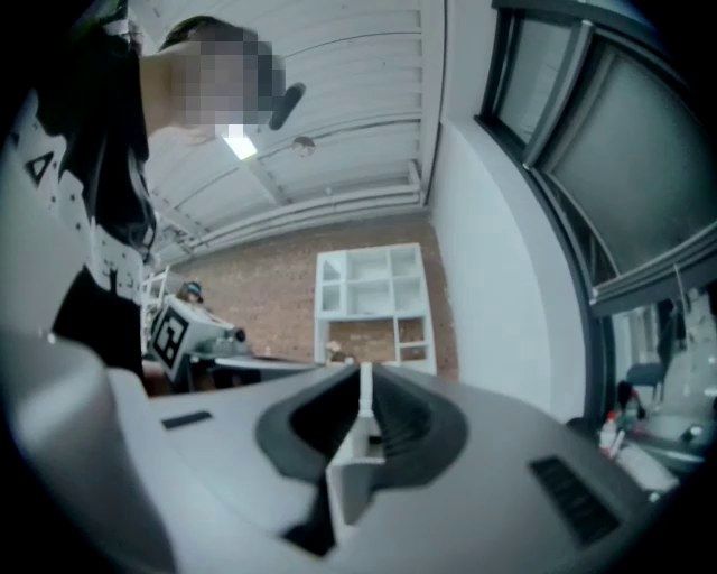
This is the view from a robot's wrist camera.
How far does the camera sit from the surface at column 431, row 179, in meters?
roughly 1.722 meters
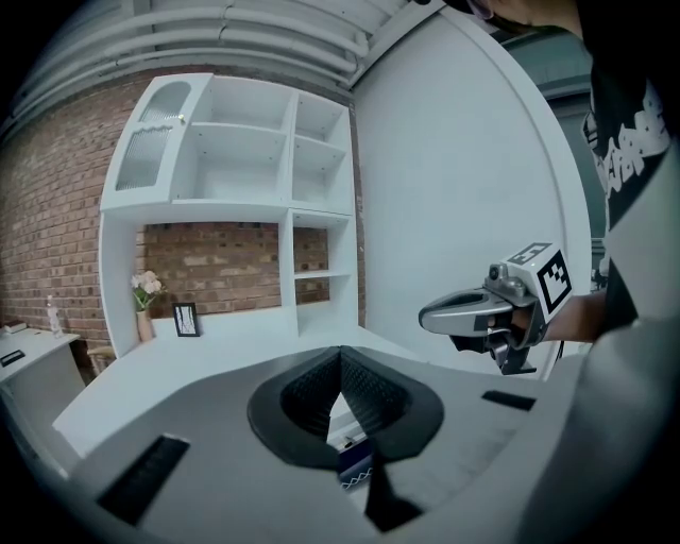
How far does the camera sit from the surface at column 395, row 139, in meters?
roughly 0.793 meters
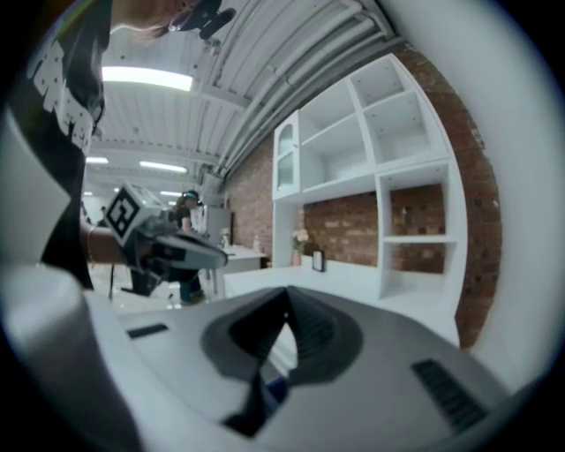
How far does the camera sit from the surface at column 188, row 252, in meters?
roughly 0.145 meters
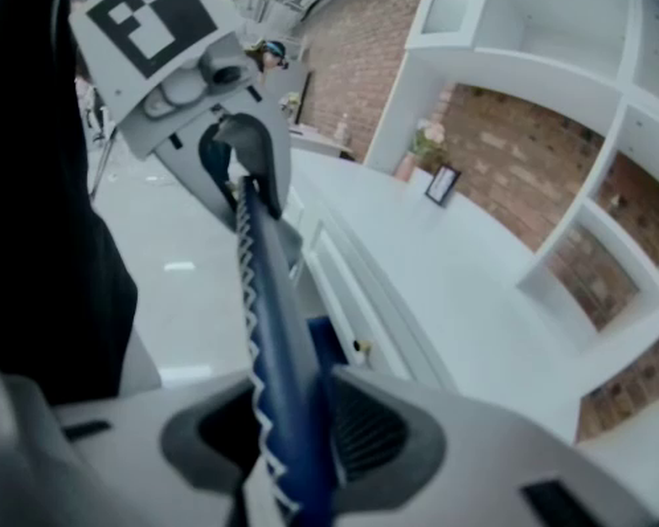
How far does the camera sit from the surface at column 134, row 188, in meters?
roughly 1.339 meters
